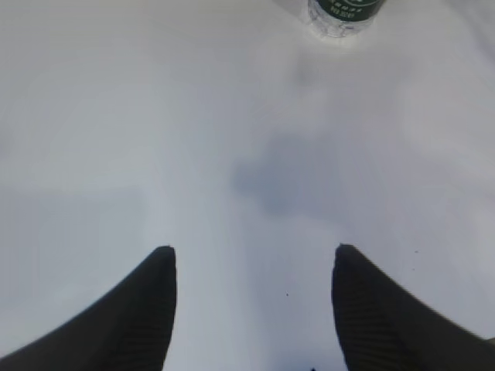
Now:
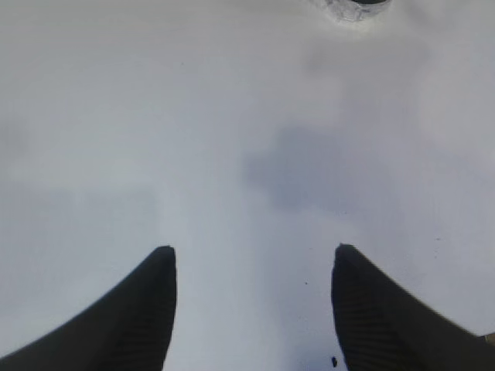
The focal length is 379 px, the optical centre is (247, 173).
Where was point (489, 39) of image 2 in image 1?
[467, 56]
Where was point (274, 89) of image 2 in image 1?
[260, 101]
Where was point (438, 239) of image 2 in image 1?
[419, 249]
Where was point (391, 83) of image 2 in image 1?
[374, 97]
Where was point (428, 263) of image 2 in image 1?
[408, 273]
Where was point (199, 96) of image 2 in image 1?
[185, 107]
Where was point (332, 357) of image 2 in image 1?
[313, 367]
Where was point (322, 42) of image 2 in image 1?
[307, 57]
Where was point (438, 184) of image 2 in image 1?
[419, 196]
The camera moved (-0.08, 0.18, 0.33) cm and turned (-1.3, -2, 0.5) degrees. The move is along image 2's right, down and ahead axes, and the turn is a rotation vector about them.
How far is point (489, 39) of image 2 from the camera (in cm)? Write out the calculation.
Same point in image 1: (467, 56)
Lens distortion: small
Without the rotation = (467, 56) rotated by (1.3, 2, -0.5) degrees = (486, 42)
Parallax in x = 486 - 489 = -3 px, too small to triangulate
Depth ≈ 32.5 cm
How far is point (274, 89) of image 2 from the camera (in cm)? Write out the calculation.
Same point in image 1: (260, 101)
Lens distortion: small
Without the rotation = (260, 101) rotated by (1.3, 2, -0.5) degrees = (273, 92)
Parallax in y = 92 - 89 = 3 px, too small to triangulate
Depth ≈ 30.8 cm
